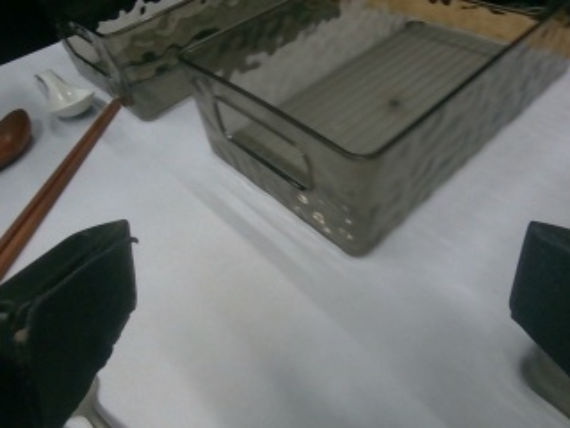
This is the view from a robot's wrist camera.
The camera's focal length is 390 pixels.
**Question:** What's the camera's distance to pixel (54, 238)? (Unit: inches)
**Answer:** 10 in

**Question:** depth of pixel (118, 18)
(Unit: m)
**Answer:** 0.41 m

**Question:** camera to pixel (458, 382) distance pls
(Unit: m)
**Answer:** 0.17 m

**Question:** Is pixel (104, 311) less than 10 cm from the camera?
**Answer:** yes

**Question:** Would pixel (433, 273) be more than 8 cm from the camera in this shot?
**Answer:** yes

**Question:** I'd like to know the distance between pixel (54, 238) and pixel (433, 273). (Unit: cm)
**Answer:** 24 cm

